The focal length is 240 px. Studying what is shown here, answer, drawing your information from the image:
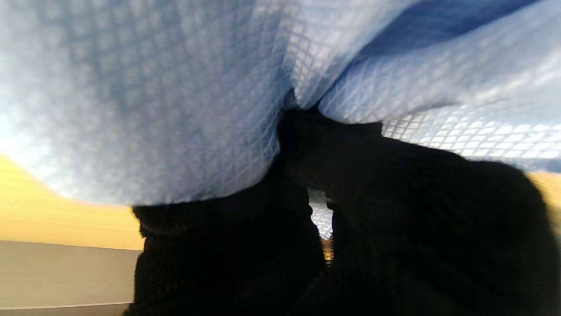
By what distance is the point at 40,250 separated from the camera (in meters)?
0.44

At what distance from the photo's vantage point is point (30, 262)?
1.396ft

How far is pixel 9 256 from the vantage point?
0.42 meters

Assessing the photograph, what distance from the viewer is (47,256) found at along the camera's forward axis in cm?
43.9

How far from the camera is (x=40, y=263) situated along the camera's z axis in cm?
43.1

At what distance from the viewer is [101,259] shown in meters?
0.47

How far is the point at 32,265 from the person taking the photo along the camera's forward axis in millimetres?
426

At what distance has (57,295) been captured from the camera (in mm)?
426
